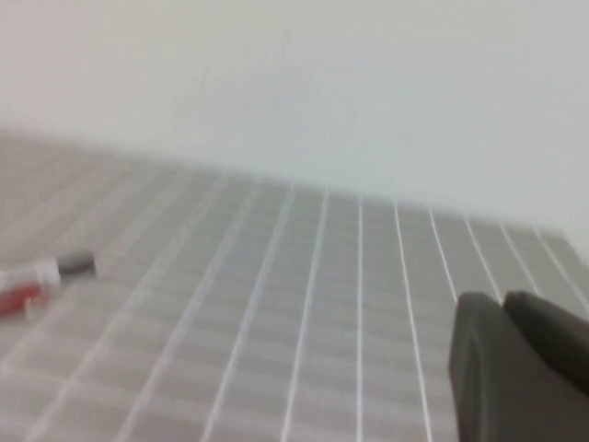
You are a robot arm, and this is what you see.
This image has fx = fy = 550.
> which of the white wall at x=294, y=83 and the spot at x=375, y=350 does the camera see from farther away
white wall at x=294, y=83
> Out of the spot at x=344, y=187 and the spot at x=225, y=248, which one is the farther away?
spot at x=344, y=187
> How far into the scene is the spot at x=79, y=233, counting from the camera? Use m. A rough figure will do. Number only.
0.52
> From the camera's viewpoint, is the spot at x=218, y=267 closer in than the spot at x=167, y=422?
No.
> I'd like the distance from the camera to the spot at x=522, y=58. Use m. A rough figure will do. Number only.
0.58
